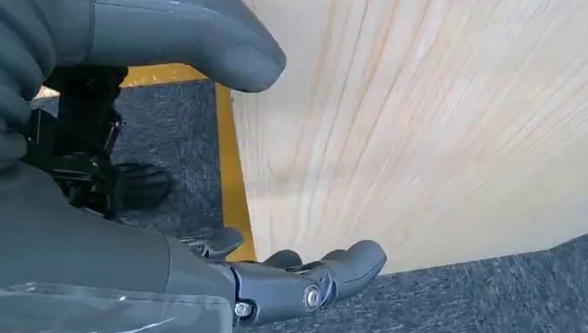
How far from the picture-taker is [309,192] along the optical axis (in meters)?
0.306

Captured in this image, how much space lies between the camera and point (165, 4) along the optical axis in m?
0.094

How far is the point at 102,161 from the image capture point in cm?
34.7

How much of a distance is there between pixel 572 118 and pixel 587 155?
93mm

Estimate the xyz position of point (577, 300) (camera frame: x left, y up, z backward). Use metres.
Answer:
(-0.513, -0.242, -0.701)

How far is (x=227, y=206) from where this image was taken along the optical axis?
2.456 ft

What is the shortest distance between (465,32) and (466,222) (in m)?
0.355

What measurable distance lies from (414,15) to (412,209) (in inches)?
10.51

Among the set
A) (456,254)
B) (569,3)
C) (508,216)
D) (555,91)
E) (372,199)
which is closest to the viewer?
(569,3)

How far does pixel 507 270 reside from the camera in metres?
0.717

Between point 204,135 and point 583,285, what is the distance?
791mm

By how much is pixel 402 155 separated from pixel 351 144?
0.161 feet

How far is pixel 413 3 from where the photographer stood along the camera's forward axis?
14.8 cm

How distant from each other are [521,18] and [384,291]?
0.602 metres

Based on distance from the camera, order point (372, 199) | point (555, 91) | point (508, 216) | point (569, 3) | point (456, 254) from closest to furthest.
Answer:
point (569, 3) → point (555, 91) → point (372, 199) → point (508, 216) → point (456, 254)

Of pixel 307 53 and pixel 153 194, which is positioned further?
pixel 153 194

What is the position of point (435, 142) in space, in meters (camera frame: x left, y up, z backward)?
(-0.097, 0.016, -0.261)

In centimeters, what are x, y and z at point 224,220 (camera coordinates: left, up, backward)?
(13.6, -10.3, -73.6)

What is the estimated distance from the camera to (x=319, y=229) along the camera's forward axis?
40.3cm

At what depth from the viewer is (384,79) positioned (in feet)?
0.621

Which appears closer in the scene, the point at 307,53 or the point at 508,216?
the point at 307,53

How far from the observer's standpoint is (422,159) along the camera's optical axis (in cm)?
28.1
